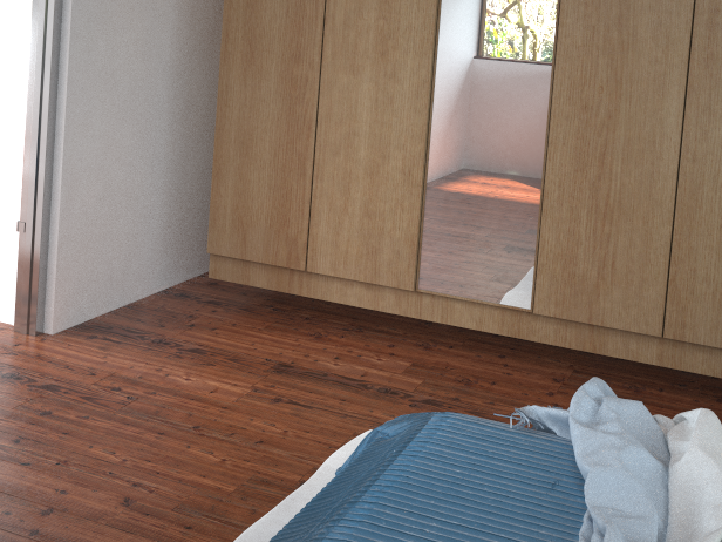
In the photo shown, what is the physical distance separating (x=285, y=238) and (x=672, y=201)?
1447 millimetres

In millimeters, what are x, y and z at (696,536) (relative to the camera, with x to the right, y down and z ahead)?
(602, 465, 1962)

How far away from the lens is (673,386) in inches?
148

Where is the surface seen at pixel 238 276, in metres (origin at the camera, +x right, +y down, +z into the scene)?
(-0.49, 0.02, 4.14)

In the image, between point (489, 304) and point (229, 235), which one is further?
point (229, 235)

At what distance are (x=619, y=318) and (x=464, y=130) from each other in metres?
0.83

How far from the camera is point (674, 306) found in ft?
11.4

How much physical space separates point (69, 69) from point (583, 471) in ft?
7.49

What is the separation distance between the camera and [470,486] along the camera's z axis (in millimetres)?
2186

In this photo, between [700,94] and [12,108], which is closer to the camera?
[700,94]

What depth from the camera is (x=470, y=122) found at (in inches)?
143

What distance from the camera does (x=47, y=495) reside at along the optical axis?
2.65 meters

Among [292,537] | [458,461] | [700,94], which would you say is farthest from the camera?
[700,94]

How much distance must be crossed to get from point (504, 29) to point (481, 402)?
126cm

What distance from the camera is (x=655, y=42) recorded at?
331cm

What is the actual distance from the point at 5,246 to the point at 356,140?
1.34 meters

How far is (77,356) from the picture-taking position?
358cm

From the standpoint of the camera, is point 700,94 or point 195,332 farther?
point 195,332

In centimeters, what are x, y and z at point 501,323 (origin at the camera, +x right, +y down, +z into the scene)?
(50, 18, 376)

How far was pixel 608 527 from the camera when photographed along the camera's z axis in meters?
1.87

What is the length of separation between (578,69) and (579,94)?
8 cm

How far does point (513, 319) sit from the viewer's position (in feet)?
12.3

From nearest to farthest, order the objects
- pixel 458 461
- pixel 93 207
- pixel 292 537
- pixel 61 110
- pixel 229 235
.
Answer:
pixel 292 537, pixel 458 461, pixel 61 110, pixel 93 207, pixel 229 235
